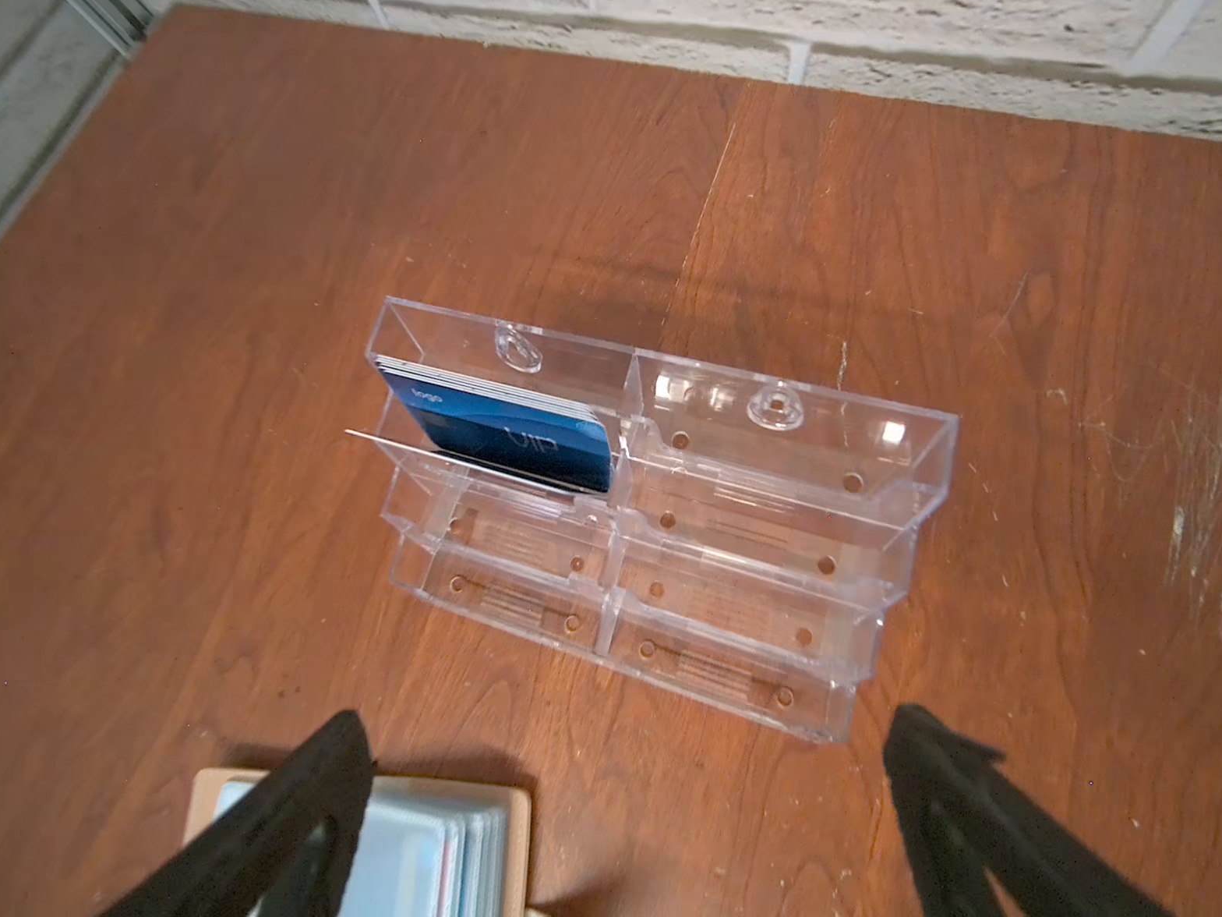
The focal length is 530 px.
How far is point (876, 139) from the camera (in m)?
0.308
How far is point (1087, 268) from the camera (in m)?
0.265
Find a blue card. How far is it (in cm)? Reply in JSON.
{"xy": [529, 434], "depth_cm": 20.3}
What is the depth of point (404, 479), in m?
0.284
